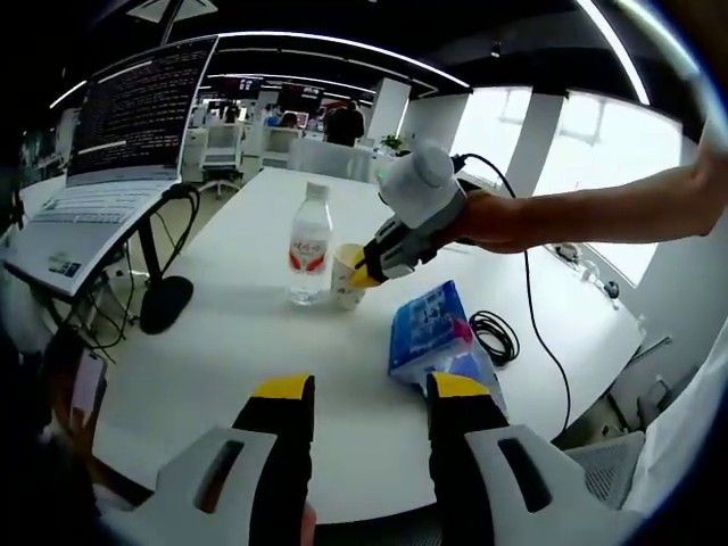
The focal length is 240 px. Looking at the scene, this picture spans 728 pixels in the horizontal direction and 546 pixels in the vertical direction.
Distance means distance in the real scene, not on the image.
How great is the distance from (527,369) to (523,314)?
186 millimetres

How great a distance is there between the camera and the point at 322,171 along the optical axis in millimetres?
1088

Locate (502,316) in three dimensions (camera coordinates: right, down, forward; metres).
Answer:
(0.276, 0.096, 0.447)

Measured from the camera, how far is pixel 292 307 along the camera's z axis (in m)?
0.324

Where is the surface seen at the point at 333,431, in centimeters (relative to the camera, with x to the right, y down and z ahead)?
(-3.7, 15.7, 19.5)

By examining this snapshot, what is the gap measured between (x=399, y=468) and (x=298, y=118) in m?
3.513

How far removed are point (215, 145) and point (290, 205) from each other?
2441mm

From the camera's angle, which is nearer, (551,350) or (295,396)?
(295,396)

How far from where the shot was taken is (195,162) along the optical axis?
7.572ft

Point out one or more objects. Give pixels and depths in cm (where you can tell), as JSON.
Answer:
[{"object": "white table", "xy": [228, 341], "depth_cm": 24.2}, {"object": "laptop", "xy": [108, 171]}]

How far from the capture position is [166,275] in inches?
11.11

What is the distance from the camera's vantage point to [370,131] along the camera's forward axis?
16.405 feet

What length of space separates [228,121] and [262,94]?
2539mm

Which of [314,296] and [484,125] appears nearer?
[314,296]

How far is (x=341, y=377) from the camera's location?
0.832ft

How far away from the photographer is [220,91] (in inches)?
86.38

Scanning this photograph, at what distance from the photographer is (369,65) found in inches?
148.41

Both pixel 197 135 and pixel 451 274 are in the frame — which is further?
pixel 197 135
